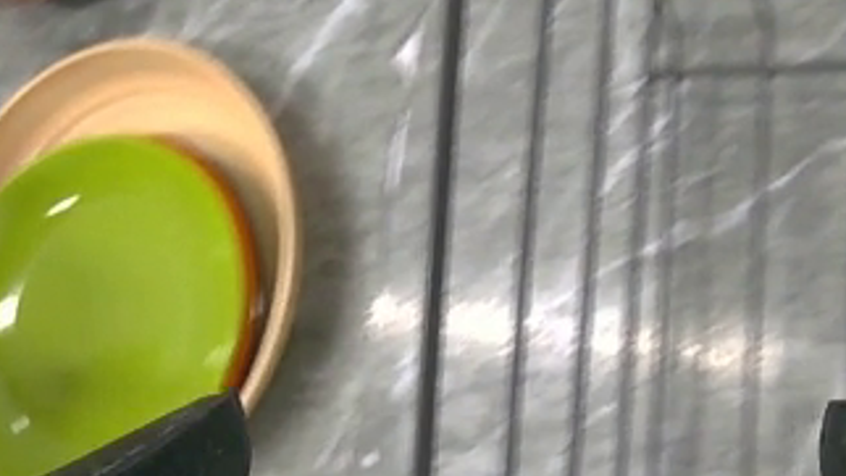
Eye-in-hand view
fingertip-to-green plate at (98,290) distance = 34.1 centimetres
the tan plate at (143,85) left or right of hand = left
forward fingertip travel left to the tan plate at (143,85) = 27.3 centimetres
